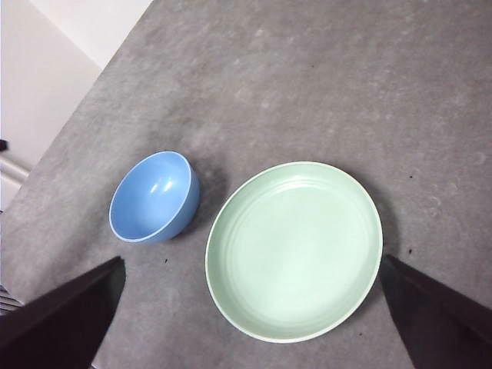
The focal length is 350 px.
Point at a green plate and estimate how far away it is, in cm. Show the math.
Position in the image: (294, 246)
Opposite edges: (293, 162), (293, 341)
Size in the image = 341 − 162 = 179 px
Real size ≈ 19.7 cm
Depth = focal length × real size / size in the image = 350 × 19.7 / 179 = 38.5 cm
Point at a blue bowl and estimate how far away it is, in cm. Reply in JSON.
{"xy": [156, 199], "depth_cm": 52.1}
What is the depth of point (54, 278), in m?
0.551
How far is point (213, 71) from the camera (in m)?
0.636
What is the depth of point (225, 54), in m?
0.643
